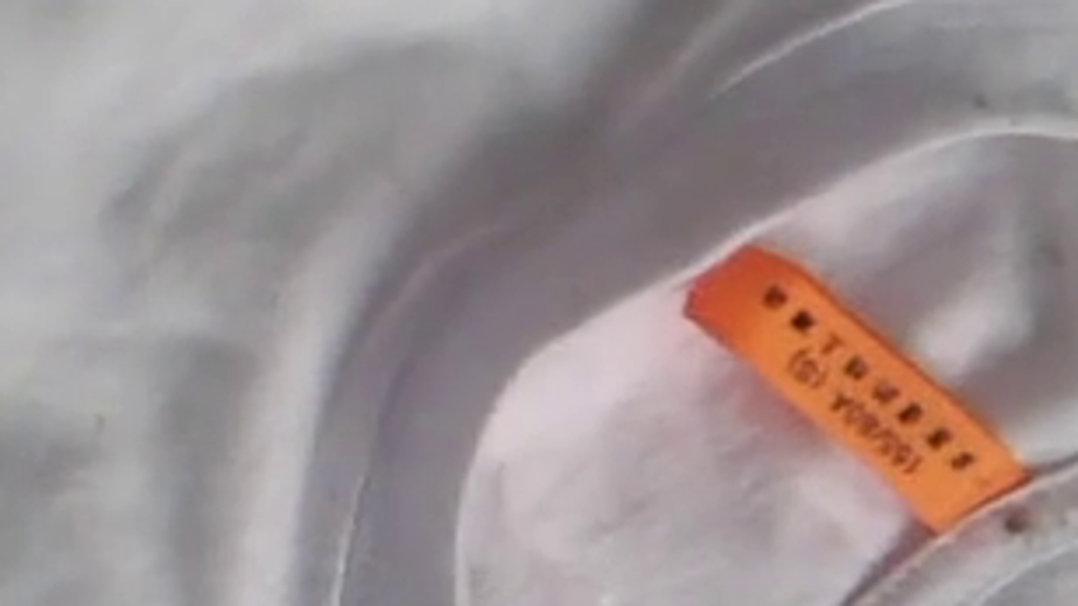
Prompt: Judging from the image, how far is the collar at 390,534 from the orange tag at 845,387?
1: 5.8 cm
2: 8.6 cm
Response: 1

Prompt: Teleop here, how wide is the orange tag at 845,387 so I can set the jaws?
1: 1.4 cm
2: 2.9 cm
3: 6.1 cm
4: 12.5 cm
Response: 1

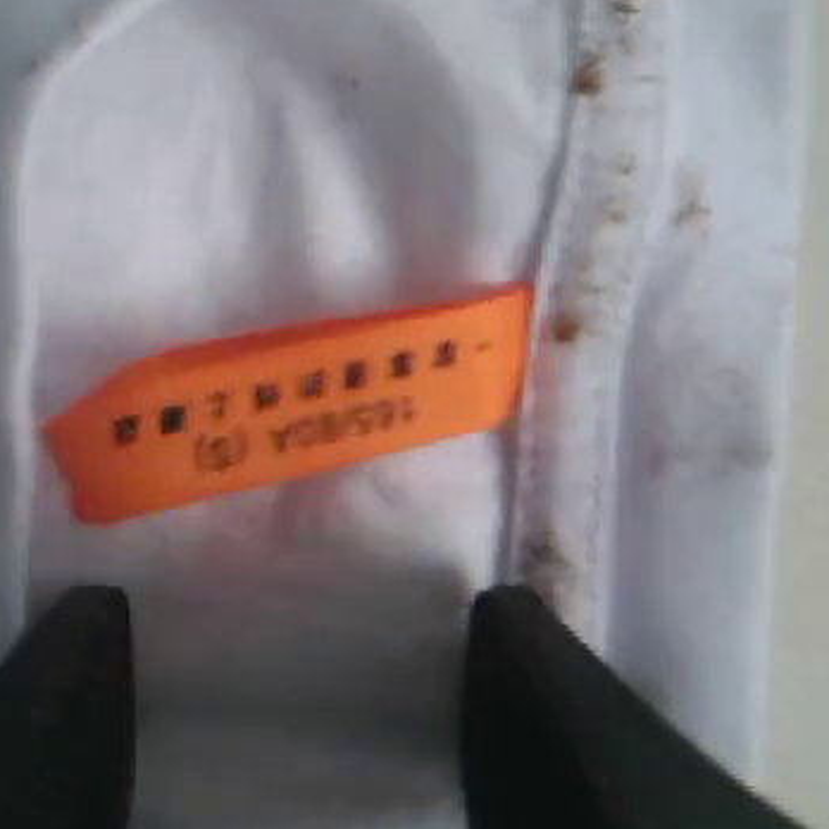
Prompt: Judging from the image, how far is the collar at 596,253 from the tag at 287,401?
1: 8.0 cm
2: 1.7 cm
3: 3.7 cm
Response: 3

Prompt: Teleop here, how wide is the tag at 287,401 so I can set the jaws?
Response: 1.5 cm

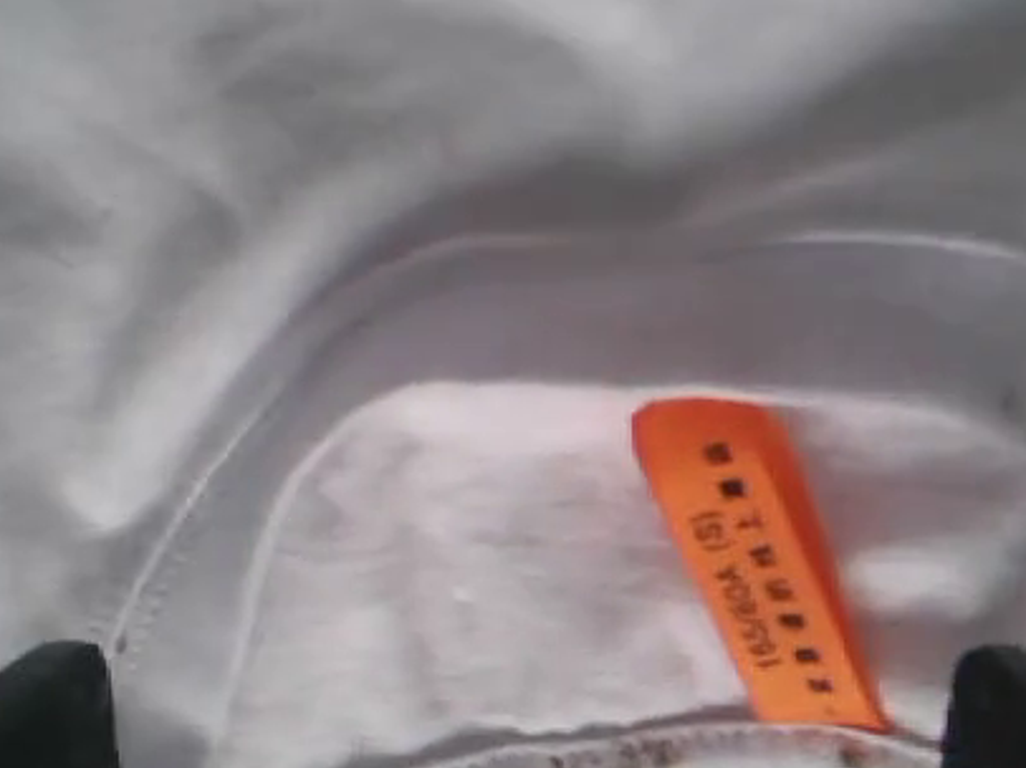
Prompt: Judging from the image, how far is the orange neck tag at 754,557 from the collar at 481,261?
1: 4.7 cm
2: 10.1 cm
3: 21.6 cm
Response: 1

Prompt: Teleop here, how wide is the orange neck tag at 754,557 so I can set the jaws?
Response: 1.6 cm

